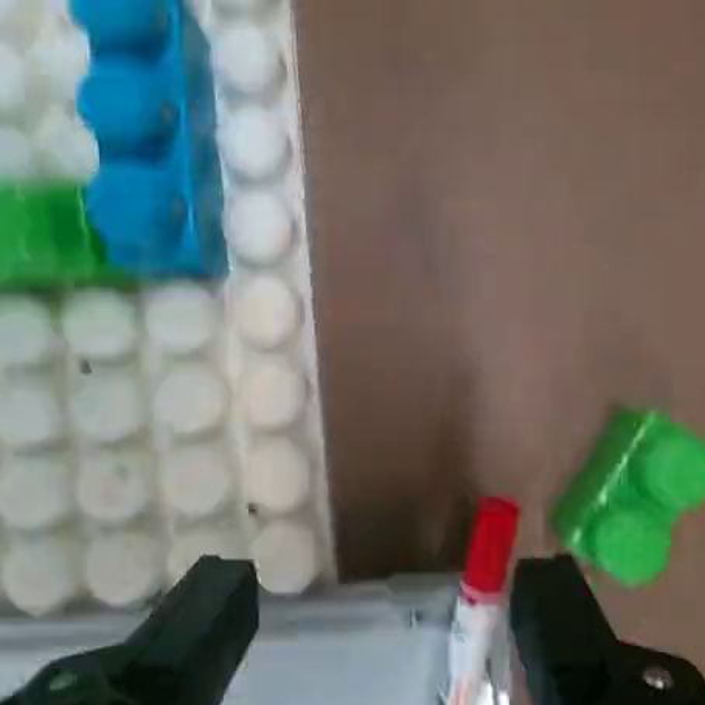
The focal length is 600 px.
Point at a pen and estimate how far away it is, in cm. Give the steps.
Position in the image: (486, 553)
Edge pixels: (452, 617), (494, 626)
Apparent size = sqrt((494 - 452)**2 + (626 - 617)**2) = 43 px
Actual size ~ 1.6 cm
Depth = focal length * actual size / apparent size = 600 * 1.6 / 43 = 22.3 cm
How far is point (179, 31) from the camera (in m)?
0.198
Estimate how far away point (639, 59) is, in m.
0.261
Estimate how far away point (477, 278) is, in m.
0.262
